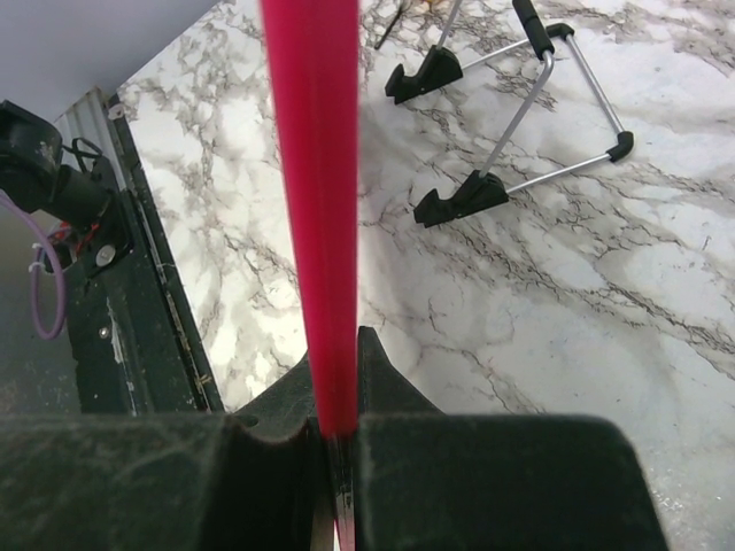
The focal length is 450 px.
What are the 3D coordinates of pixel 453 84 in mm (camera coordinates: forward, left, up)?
(432, -79, 186)

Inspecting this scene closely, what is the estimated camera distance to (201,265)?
0.47m

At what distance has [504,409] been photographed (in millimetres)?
300

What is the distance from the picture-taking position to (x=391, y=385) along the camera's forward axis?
94mm

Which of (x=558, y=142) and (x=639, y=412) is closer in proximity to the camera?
(x=639, y=412)

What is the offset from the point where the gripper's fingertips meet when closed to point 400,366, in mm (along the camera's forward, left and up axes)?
(192, -28, -47)

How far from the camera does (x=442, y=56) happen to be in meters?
0.41

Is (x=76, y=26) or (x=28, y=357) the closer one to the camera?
(x=28, y=357)

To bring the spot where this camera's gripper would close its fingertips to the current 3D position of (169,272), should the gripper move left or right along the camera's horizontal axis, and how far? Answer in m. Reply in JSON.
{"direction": "left", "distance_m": 0.213}

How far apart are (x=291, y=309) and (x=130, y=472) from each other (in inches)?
14.77

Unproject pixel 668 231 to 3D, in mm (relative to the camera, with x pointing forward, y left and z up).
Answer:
(303, -203, 32)

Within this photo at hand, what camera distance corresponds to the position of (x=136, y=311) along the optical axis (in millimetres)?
480

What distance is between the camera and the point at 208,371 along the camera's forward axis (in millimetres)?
414

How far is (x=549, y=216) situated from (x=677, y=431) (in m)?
0.16

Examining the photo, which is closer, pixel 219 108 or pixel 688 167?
pixel 688 167

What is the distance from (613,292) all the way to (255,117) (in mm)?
430

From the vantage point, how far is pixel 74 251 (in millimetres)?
560

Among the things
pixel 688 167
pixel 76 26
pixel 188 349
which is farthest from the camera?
pixel 76 26

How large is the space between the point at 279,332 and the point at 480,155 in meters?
0.23

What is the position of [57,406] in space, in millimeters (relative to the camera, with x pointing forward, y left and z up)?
(467, 328, -135)

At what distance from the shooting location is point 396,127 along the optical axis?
0.44 metres

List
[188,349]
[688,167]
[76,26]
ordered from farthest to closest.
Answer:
[76,26]
[188,349]
[688,167]

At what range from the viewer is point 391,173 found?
41.8 centimetres

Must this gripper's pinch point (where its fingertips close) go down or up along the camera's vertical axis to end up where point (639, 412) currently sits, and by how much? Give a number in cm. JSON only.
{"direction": "down", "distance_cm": 6.2}

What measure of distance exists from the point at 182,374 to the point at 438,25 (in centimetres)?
43.9

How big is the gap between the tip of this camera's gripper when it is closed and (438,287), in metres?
0.21

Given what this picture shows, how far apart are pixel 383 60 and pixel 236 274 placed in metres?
0.28
